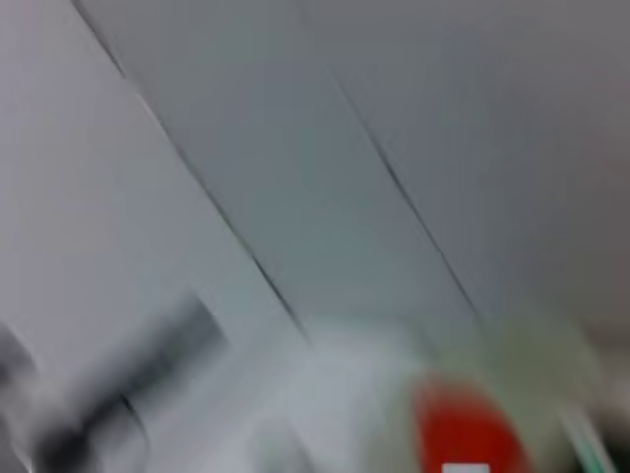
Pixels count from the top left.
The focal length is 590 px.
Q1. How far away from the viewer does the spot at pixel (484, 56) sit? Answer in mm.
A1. 439 millimetres

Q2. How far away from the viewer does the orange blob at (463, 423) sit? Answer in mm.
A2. 508 millimetres

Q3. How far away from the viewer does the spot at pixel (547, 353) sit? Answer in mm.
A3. 543 millimetres

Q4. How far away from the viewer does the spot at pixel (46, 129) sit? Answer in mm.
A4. 800 millimetres

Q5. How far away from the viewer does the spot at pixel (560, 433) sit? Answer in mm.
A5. 465 millimetres

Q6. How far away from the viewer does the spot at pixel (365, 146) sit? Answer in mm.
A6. 597 millimetres

